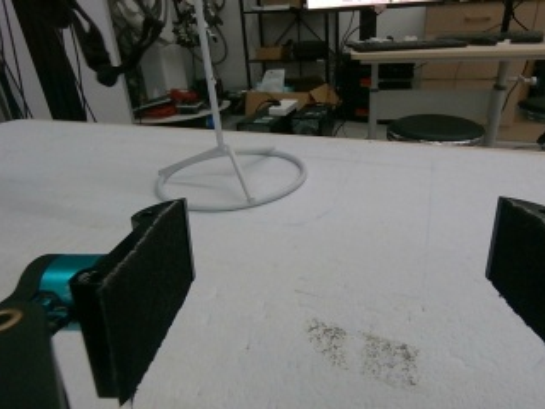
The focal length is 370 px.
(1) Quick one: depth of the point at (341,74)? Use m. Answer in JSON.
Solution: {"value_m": 2.554}
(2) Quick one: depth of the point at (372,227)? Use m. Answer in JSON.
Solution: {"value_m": 0.252}
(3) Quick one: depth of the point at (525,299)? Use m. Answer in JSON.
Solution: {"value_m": 0.085}
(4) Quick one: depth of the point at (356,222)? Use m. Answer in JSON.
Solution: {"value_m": 0.260}
